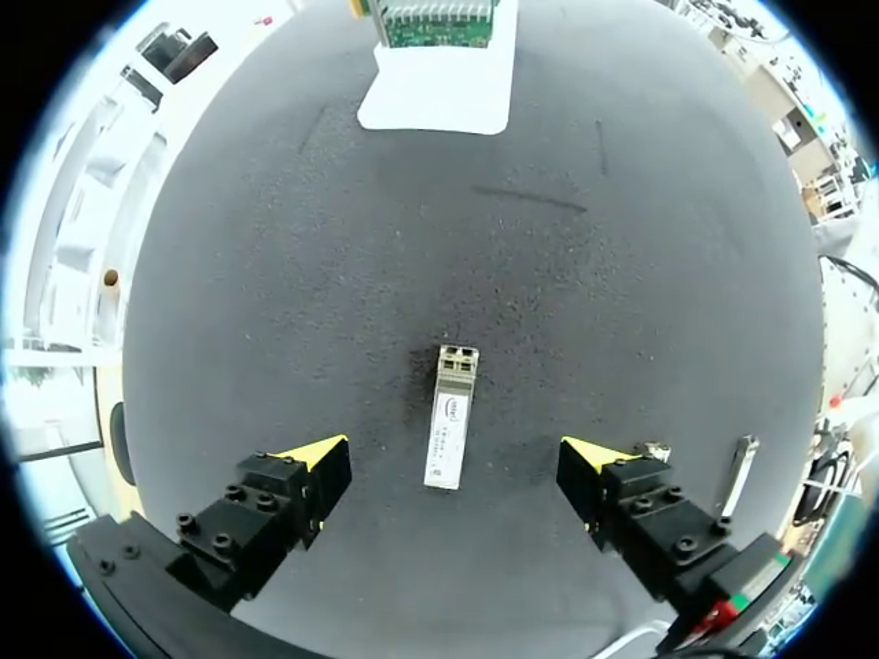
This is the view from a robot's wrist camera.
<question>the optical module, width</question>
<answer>14 millimetres</answer>
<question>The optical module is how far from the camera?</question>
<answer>106 millimetres</answer>
